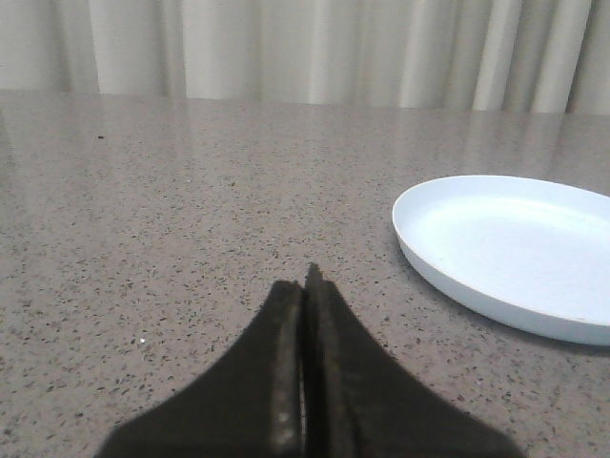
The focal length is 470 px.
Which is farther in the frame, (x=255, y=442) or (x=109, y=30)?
(x=109, y=30)

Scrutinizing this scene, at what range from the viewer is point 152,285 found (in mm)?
261

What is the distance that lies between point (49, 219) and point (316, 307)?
293 mm

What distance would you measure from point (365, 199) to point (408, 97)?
35.7 centimetres

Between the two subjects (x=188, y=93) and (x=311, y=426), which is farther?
(x=188, y=93)

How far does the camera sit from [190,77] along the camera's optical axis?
2.249 feet

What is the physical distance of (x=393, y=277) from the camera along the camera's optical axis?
0.903ft

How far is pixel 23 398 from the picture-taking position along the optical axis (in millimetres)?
189

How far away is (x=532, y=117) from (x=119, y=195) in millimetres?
543

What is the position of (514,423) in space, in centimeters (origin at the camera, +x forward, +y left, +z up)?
(18.5, -8.2, -8.5)

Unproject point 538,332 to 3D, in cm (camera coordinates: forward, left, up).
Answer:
(22.9, -11.3, -6.1)

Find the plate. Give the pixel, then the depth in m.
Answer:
(515, 252), 0.306 m

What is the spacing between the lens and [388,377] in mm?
72

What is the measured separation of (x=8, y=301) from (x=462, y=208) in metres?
0.299

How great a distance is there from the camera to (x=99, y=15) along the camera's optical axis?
63.9 cm

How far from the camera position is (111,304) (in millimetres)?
244

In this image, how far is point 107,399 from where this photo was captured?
0.190 meters

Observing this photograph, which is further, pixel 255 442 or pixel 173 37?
pixel 173 37
